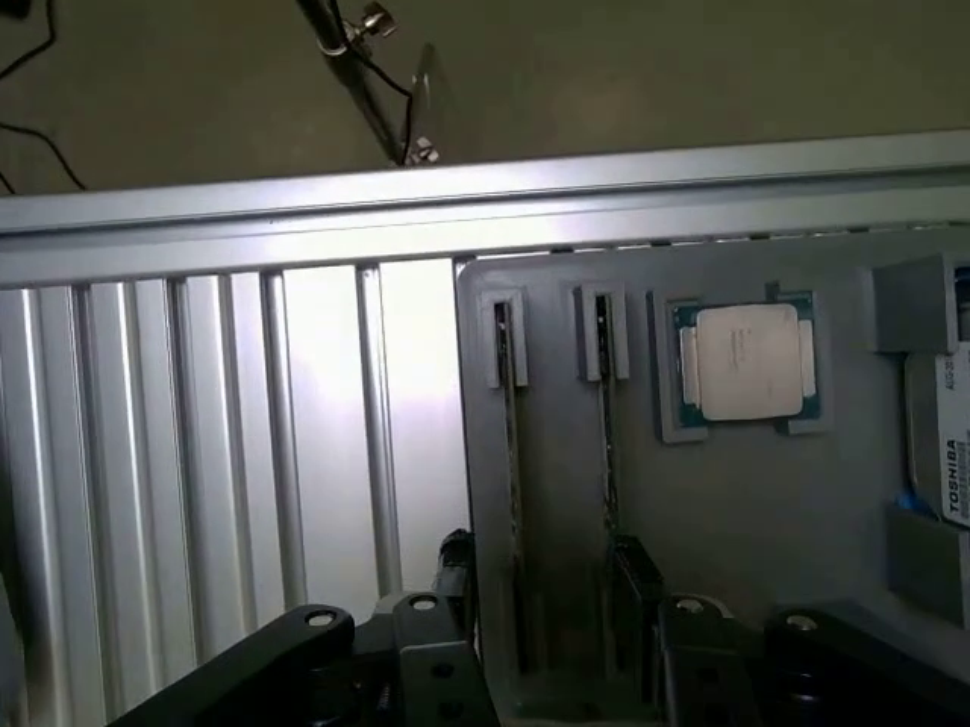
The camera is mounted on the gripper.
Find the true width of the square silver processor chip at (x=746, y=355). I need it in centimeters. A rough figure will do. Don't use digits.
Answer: Five centimetres.
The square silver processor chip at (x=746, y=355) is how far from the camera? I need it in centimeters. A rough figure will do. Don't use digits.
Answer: Twenty-two centimetres.
